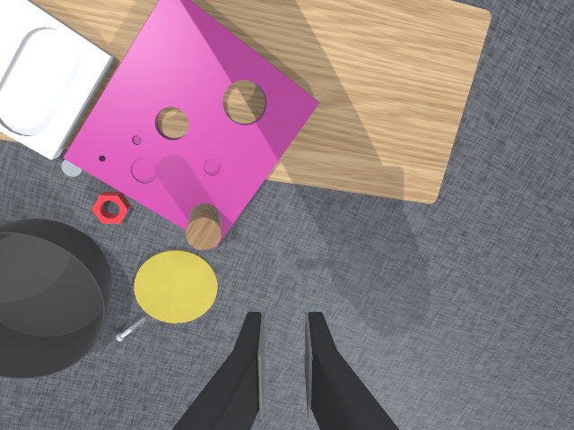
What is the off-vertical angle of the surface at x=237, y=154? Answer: Approximately 90 degrees
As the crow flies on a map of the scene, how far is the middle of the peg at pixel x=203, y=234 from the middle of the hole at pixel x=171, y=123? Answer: Approximately 0.11 metres
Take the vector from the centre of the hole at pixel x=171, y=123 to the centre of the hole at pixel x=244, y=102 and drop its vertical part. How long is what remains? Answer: Approximately 0.08 metres
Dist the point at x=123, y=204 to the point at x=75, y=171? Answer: Approximately 0.06 metres
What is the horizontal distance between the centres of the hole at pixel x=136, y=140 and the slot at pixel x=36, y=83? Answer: Approximately 0.10 metres
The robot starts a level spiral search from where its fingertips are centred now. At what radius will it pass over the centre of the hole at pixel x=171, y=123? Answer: Approximately 0.07 metres
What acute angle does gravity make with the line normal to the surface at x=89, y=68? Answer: Approximately 0 degrees
